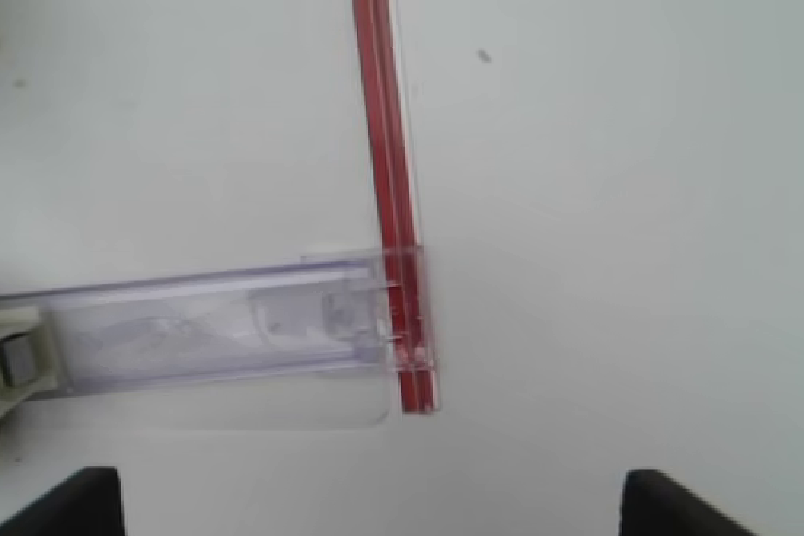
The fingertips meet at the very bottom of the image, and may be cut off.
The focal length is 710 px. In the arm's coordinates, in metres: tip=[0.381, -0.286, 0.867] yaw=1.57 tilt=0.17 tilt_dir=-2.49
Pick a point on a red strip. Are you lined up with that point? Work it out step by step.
Red strip: pixel (401, 305)
Spot straight below the gripper: (406, 352)
Error right in the picture ~ -0.002 m
Error up in the picture ~ 0.015 m
Picture right, in the arm's axes = (cos(yaw), sin(yaw)) = (cos(1.57), sin(1.57)) = (0.001, 1.000)
Picture up, in the arm's axes = (-sin(yaw), cos(yaw)) = (-1.000, 0.001)
Move = error right * picture right + error up * picture up = -0.002 * (0.001, 1.000) + 0.015 * (-1.000, 0.001) = (-0.015, -0.002) m
Target = tip + move = (0.381, -0.286) + (-0.015, -0.002) = (0.366, -0.288) m
Length of the move = sqrt((-0.015)**2 + (-0.002)**2) = 0.015 m
Lined up (within 0.02 m)? 0.015 < 0.02, so yes
